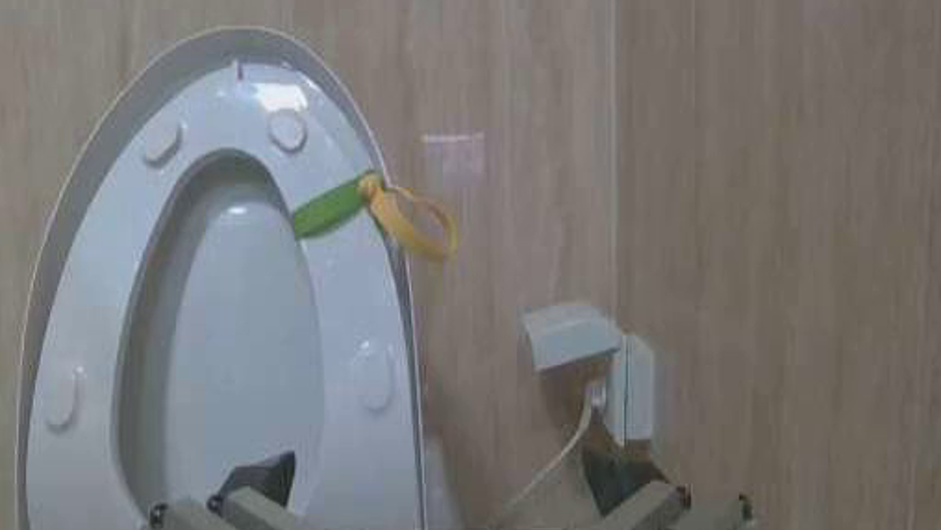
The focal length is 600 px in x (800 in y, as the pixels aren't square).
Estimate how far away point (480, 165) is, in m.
0.877
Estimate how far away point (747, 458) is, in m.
0.546
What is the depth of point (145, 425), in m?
0.589
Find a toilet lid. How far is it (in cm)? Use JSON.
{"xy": [200, 341], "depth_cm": 60.6}
